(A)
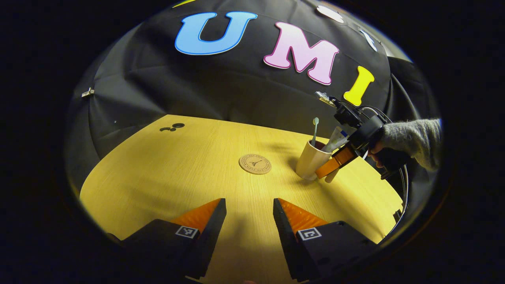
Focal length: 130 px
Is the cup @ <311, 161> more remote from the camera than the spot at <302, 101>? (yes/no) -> No
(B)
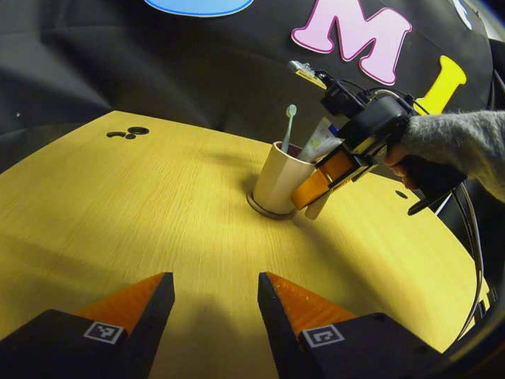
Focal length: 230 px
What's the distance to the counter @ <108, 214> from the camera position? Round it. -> Approximately 9 inches
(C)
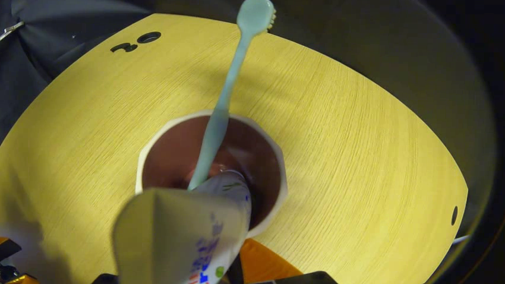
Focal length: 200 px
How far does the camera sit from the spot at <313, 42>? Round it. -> Approximately 12 inches
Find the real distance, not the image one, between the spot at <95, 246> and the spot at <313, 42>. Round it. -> Approximately 19 inches
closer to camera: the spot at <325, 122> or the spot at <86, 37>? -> The spot at <325, 122>
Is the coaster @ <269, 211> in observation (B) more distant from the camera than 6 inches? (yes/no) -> Yes
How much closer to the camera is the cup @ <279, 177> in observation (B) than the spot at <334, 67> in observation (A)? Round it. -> 4 inches
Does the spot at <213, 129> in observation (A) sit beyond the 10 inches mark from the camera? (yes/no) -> Yes
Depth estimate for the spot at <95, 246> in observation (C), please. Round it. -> Approximately 5 inches
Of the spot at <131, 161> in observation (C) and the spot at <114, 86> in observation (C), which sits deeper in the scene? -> The spot at <114, 86> in observation (C)
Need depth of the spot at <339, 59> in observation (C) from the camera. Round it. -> Approximately 12 inches
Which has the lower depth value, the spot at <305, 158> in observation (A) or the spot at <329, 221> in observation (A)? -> The spot at <329, 221> in observation (A)
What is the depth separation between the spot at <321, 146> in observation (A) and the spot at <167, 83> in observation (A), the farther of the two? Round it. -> Approximately 3 inches
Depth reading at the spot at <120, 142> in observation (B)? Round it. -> Approximately 16 inches
